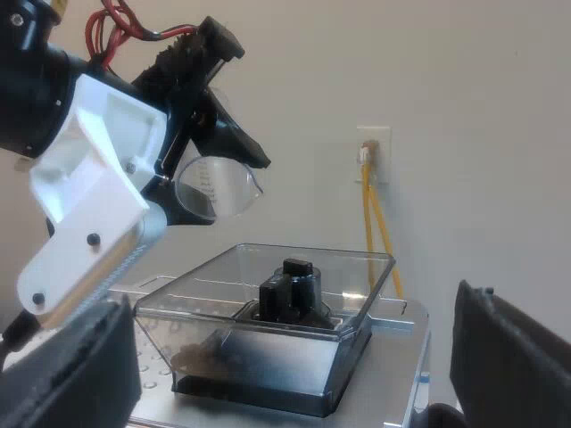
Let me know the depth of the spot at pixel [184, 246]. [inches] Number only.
51.1
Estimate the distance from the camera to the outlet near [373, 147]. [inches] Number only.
42.8
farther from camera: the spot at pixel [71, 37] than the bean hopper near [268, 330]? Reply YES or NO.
YES
